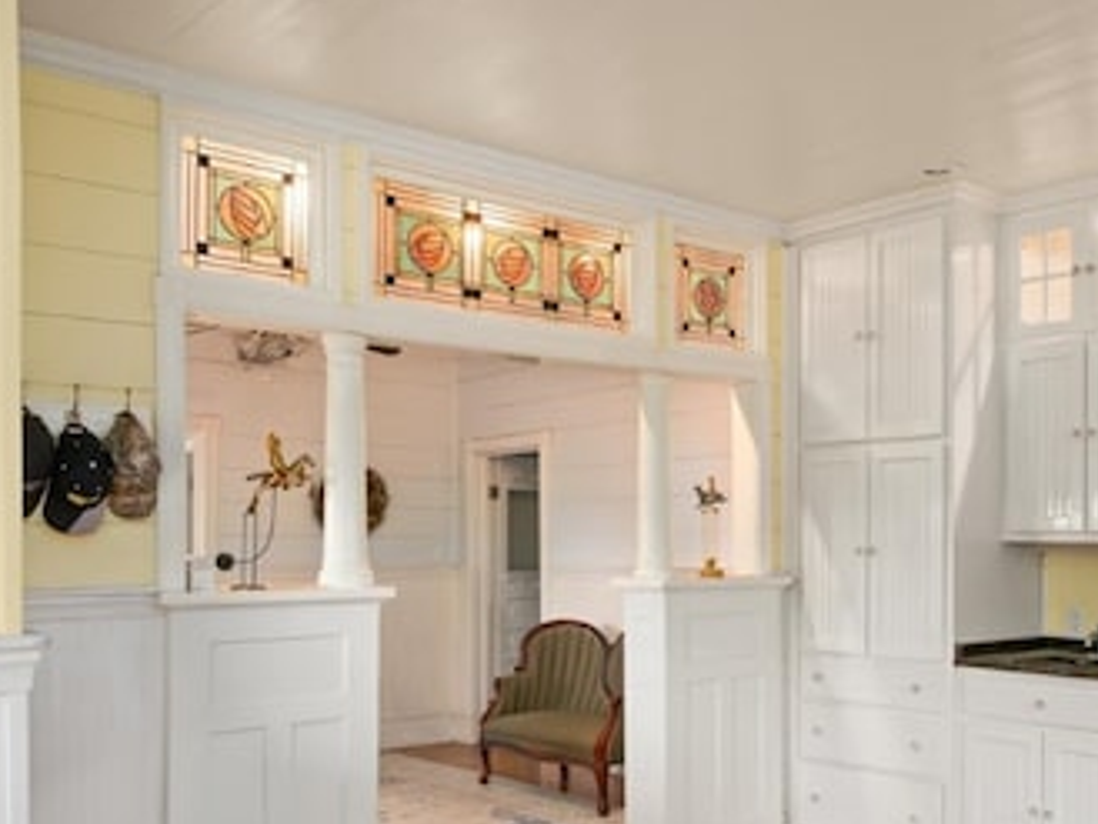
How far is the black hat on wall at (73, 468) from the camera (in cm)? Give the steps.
Edge pixels: (87, 426), (62, 535)
Physical span ~ 29.9 cm
Span in the image = sqrt((87 - 62)**2 + (535 - 426)**2) = 112 px
Focal length ~ 1250 px
Distance = focal length * physical span / span in the image = 1250 * 29.9 / 112 = 333.7 cm
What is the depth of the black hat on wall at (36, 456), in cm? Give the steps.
Edge pixels: (29, 406), (29, 518)
Physical span ~ 29.2 cm
Span in the image = 518 - 406 = 112 px
Distance = focal length * physical span / span in the image = 1250 * 29.2 / 112 = 325.9 cm
